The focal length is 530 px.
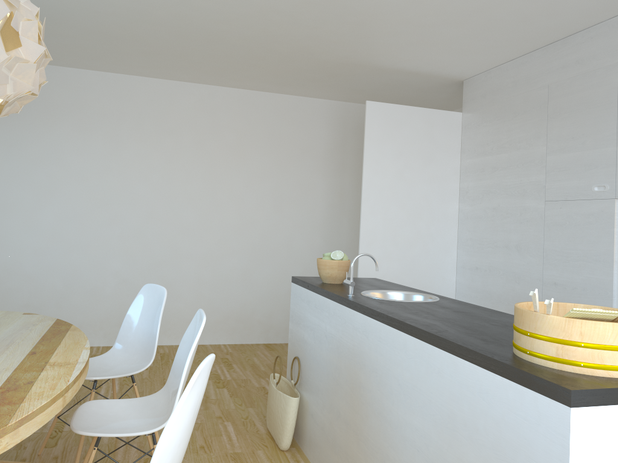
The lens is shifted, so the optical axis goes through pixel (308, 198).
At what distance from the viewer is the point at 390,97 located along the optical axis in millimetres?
5740

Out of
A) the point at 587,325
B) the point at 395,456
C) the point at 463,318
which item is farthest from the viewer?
the point at 463,318

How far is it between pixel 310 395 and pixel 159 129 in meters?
3.42

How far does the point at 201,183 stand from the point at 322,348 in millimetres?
3110

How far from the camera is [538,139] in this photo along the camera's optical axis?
3962 millimetres

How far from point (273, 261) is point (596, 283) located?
325 cm

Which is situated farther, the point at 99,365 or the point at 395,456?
the point at 99,365

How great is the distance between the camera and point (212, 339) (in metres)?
5.54

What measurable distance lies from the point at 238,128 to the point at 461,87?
7.60 ft

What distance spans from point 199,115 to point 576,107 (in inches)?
140

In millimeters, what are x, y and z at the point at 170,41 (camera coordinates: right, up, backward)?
(-1113, 1255, -4293)

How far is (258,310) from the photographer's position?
224 inches

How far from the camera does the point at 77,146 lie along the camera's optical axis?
5.21m

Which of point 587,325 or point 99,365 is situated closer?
point 587,325

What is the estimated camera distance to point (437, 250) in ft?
15.8

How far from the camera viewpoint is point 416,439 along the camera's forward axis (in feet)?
6.10

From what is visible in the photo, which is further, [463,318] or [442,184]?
[442,184]

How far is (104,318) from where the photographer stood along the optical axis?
5235mm

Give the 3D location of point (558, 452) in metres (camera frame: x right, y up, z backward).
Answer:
(0.58, -0.59, -1.24)

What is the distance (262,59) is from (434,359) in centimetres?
345

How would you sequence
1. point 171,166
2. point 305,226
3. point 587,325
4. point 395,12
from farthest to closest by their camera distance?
point 305,226
point 171,166
point 395,12
point 587,325

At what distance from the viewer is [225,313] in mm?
5585

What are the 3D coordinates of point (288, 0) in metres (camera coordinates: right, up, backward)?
(-0.13, 1.25, -3.38)
